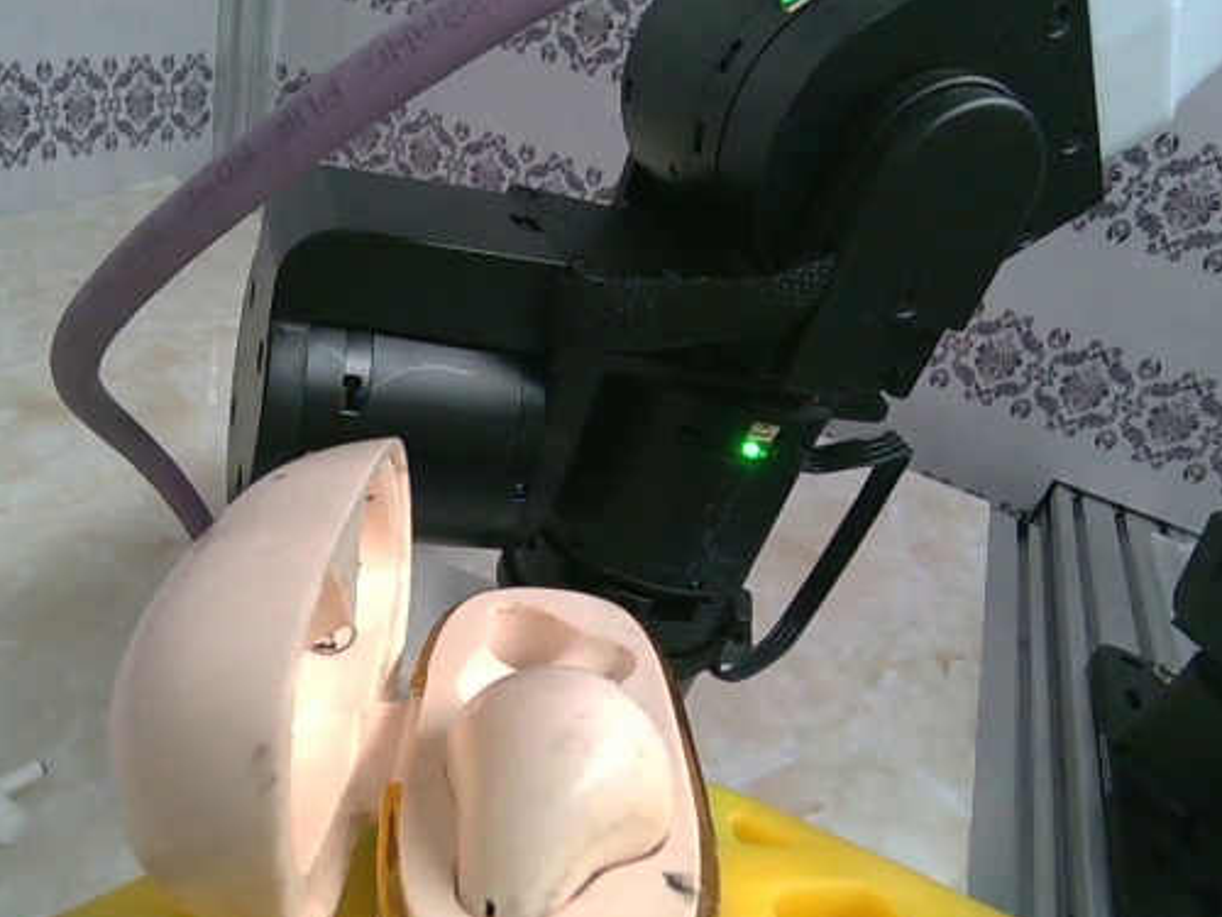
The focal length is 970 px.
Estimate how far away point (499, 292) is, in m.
0.170
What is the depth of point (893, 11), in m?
0.145
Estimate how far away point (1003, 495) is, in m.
0.713
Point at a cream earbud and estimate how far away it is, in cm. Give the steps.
Pixel: (558, 764)
Edge pixels: (552, 665), (571, 899)
Span in the image = sqrt((571 - 552)**2 + (899 - 665)**2) = 235 px
Real span ~ 1.5 cm
Depth = focal length * real span / span in the image = 970 * 1.5 / 235 = 6.2 cm
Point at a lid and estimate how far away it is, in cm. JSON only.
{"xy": [255, 722], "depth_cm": 5.8}
